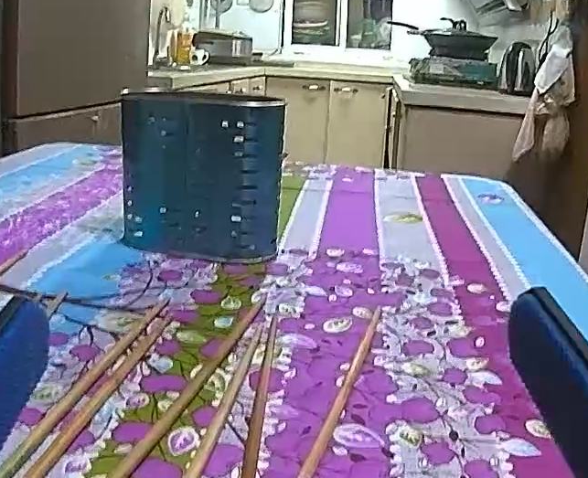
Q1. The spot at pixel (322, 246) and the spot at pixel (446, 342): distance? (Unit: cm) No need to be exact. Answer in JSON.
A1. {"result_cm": 20}

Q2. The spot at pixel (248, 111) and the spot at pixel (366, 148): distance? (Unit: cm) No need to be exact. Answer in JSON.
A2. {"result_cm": 292}

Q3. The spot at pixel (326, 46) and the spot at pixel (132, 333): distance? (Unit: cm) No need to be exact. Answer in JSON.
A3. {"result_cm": 361}

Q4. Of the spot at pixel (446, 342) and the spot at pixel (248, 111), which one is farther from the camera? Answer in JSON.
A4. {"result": "spot at pixel (248, 111)"}

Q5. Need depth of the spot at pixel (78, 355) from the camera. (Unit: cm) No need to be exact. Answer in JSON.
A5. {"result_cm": 33}

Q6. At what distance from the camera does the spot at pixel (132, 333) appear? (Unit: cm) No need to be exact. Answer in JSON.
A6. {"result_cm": 35}

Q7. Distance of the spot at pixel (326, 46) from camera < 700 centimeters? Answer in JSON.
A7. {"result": true}

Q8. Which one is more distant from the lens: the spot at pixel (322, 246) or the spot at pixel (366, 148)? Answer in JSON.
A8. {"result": "spot at pixel (366, 148)"}

